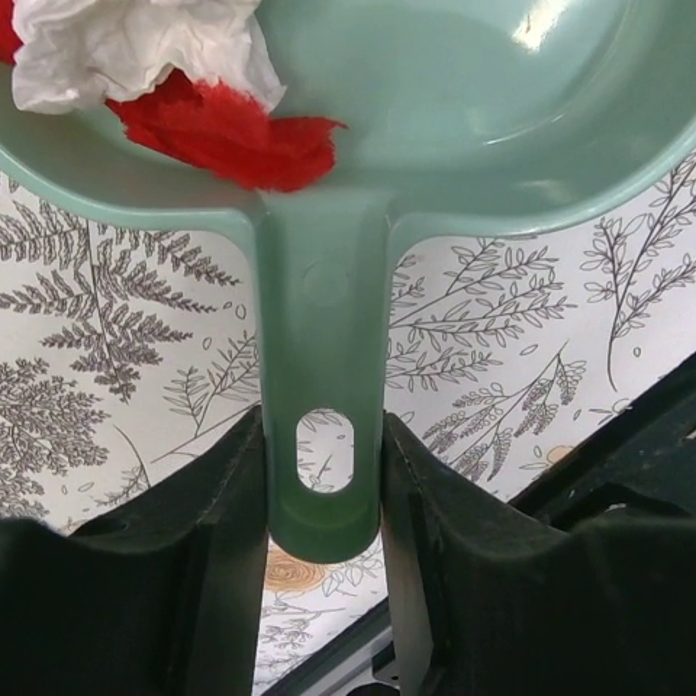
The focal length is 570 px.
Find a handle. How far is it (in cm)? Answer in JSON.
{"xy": [321, 239], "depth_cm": 11.0}
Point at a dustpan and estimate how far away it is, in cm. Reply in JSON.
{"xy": [502, 116], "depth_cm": 12.1}
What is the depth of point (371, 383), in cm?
12.4
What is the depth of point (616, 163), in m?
0.103
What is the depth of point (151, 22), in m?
0.095
